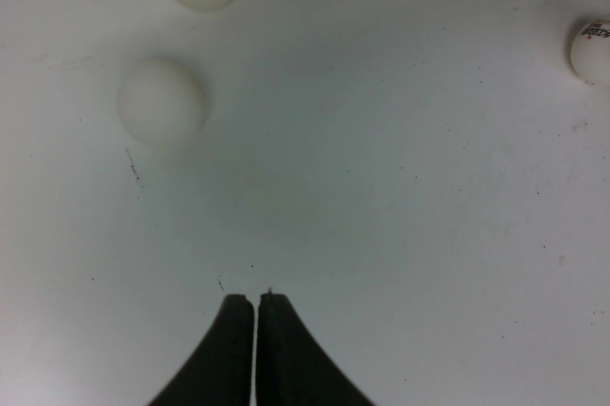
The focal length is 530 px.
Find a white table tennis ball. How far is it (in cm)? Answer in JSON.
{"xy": [161, 94], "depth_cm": 26.0}
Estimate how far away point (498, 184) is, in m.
0.303
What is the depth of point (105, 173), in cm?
25.2
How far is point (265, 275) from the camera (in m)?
0.265
